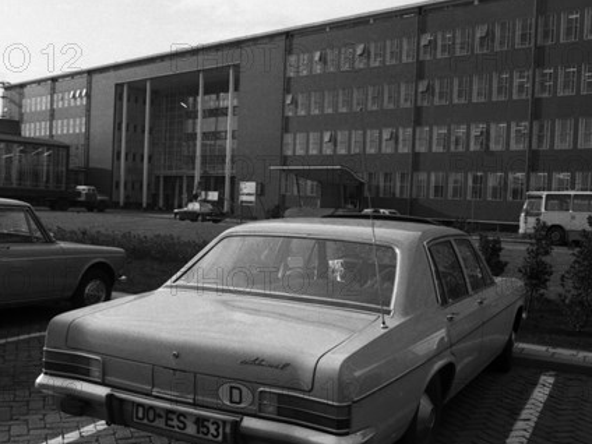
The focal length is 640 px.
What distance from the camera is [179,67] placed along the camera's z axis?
7194cm

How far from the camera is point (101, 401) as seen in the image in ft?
11.5

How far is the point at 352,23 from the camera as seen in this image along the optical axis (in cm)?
5584

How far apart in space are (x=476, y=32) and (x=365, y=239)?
48.5 metres

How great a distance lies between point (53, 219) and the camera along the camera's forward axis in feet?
119

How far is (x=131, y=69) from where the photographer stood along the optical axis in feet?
254

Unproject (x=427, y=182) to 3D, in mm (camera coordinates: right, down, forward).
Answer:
(10597, -3196, 50960)

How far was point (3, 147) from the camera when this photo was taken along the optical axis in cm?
6696

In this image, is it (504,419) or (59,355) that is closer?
(59,355)

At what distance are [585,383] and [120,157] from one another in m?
78.3

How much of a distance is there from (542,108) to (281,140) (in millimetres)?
25132

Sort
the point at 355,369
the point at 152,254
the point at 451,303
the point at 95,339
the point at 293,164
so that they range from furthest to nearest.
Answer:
the point at 293,164 → the point at 152,254 → the point at 451,303 → the point at 95,339 → the point at 355,369

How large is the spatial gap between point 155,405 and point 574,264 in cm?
658

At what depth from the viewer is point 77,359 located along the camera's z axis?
12.1ft

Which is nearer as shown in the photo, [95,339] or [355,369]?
[355,369]

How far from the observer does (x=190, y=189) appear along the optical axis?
7657 centimetres

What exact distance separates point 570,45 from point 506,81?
4.93 metres

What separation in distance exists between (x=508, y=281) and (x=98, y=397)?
14.5 feet

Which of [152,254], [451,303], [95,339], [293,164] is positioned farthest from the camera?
[293,164]

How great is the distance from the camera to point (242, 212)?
2459 inches

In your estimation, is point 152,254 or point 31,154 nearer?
point 152,254

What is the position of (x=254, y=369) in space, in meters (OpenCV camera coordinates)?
(-0.20, 0.73, 3.17)

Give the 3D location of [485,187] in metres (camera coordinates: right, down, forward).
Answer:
(14.19, -2.57, 47.52)
